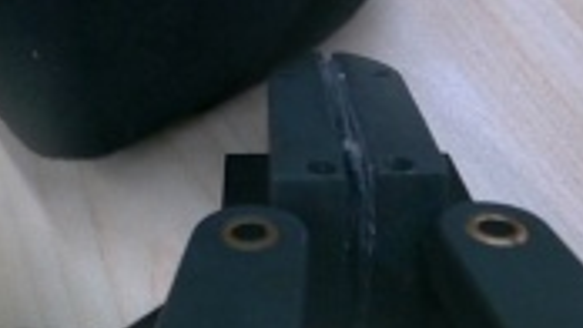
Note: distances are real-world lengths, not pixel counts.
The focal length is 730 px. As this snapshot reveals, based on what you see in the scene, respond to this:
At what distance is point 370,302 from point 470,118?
0.169 feet

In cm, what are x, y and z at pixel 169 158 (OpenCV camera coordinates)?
(-1.9, -0.1, 11.2)

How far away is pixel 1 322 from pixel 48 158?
2.6 cm

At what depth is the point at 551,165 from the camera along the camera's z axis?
4.44 inches

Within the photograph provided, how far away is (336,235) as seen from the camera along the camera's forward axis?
72 millimetres

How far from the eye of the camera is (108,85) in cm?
10.3

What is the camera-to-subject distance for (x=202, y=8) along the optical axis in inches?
4.14

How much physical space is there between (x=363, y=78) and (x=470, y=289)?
3.6cm

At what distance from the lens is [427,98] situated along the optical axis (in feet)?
0.388

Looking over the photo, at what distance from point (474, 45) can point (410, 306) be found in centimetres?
6.1

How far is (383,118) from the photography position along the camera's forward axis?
81 millimetres

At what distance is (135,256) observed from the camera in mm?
110

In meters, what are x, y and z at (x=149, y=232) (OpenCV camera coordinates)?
(-0.022, 0.010, 0.112)

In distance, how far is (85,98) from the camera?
0.341 ft

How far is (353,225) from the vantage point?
0.235 ft

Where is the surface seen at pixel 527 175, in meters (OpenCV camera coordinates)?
(0.035, 0.001, 0.112)
